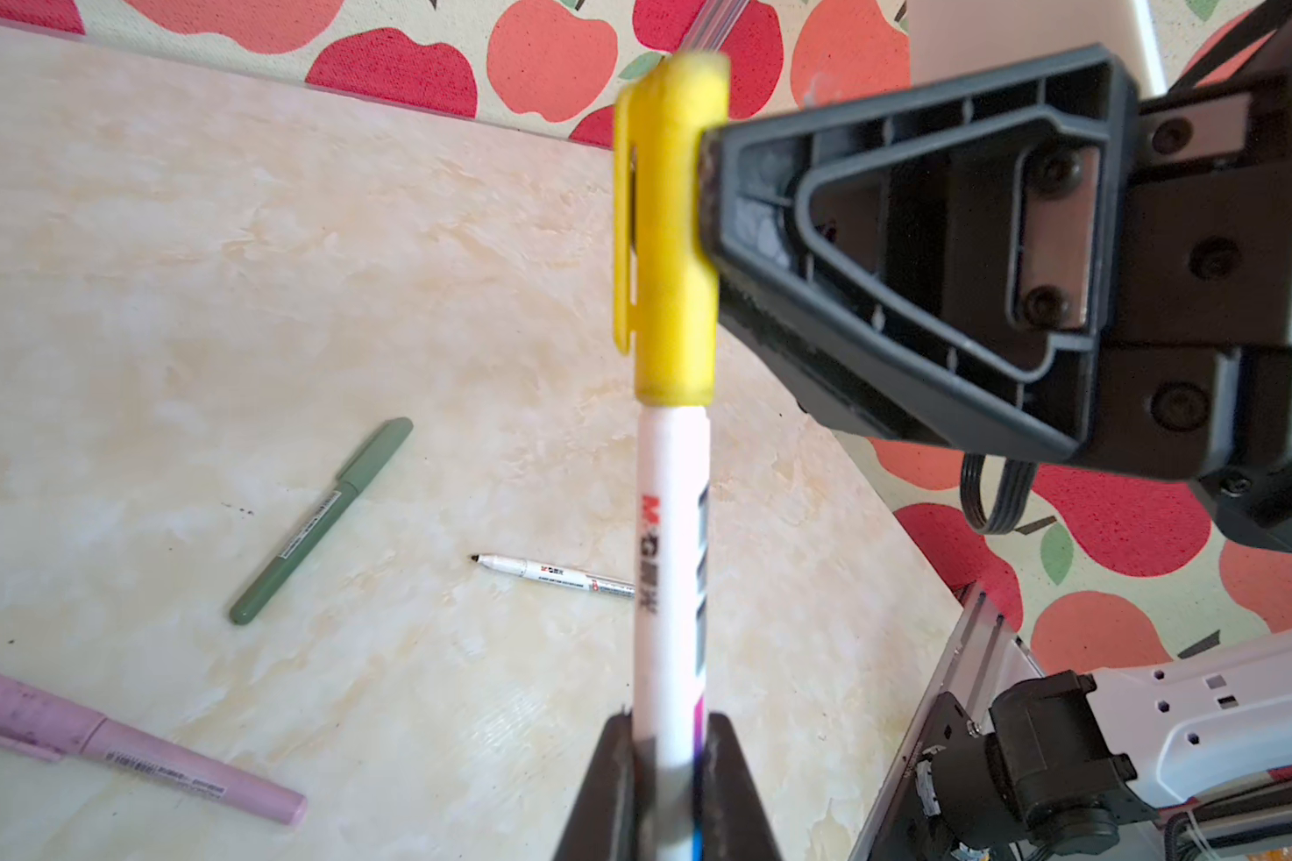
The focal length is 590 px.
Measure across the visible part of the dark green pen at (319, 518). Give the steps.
True size ≈ 13.5 cm
Edges: (232, 620), (405, 418)
Apparent size = √((405 − 232)² + (620 − 418)²) = 266 px
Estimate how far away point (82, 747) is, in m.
0.22
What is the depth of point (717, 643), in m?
0.43
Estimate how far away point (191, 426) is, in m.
0.31
